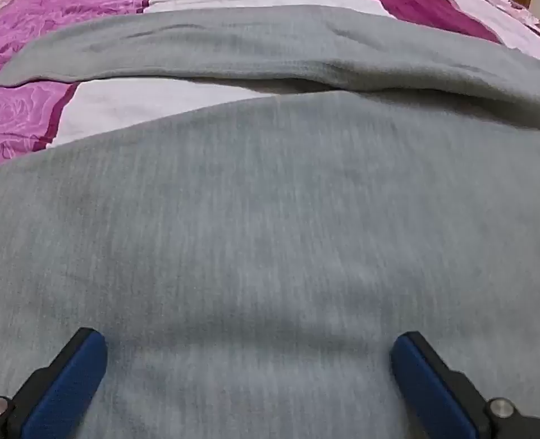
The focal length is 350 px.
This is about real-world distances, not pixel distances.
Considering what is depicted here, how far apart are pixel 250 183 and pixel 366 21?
258mm

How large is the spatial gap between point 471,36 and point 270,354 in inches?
15.32

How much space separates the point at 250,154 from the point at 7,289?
0.11 m

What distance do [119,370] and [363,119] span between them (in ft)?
0.49

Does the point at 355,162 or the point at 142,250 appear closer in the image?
the point at 142,250

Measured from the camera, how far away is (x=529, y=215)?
0.465 ft

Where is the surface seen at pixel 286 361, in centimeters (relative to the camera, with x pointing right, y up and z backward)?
(0.5, -4.0, -9.1)

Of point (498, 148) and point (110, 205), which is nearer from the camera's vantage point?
point (110, 205)

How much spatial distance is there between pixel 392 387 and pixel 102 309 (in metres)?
0.09

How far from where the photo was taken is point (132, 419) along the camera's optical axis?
75 mm

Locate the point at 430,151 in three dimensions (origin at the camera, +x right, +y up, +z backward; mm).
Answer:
(80, 34, -155)

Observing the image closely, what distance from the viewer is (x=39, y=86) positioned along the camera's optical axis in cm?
19.6

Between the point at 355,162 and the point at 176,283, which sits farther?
the point at 355,162

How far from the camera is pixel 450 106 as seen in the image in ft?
0.61

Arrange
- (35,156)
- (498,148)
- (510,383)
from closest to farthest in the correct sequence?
(510,383) < (35,156) < (498,148)

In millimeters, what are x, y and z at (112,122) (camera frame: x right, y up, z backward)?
(-81, 51, -161)

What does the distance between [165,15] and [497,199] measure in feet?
1.05

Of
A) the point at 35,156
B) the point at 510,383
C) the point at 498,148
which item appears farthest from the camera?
the point at 498,148

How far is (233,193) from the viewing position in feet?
0.41

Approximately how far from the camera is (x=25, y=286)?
0.09 meters

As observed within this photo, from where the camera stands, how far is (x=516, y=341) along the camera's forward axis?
0.10m

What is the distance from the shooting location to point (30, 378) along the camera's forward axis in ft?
0.21

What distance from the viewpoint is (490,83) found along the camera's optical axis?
0.18 metres
